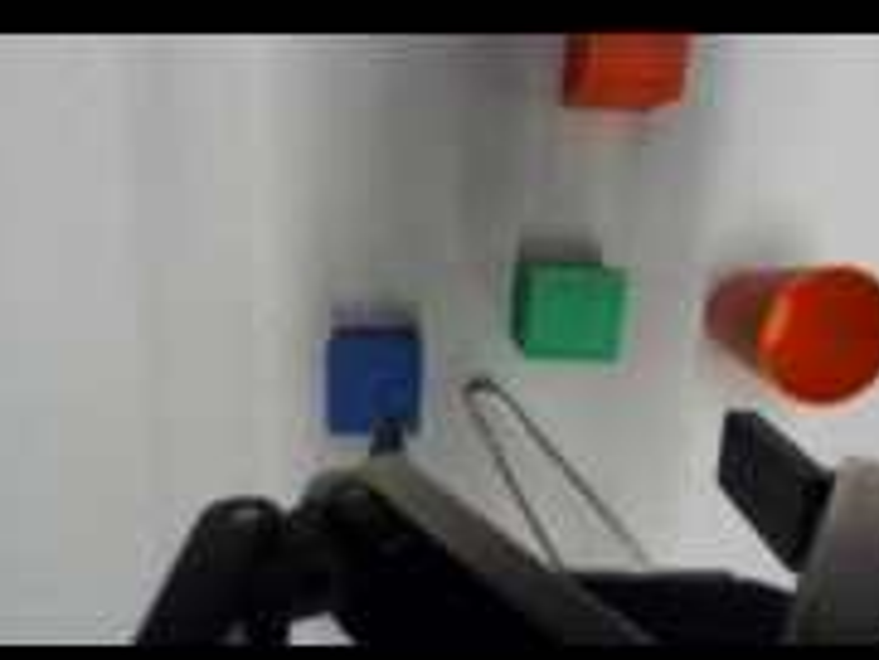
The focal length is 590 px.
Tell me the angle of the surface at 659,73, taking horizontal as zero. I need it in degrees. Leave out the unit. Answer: 4
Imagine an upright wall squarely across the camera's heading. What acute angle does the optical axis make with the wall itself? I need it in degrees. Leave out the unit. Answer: 11
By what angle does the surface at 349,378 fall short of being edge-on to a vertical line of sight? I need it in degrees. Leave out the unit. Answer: 88
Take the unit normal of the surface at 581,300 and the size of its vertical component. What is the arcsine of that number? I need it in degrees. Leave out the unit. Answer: 86
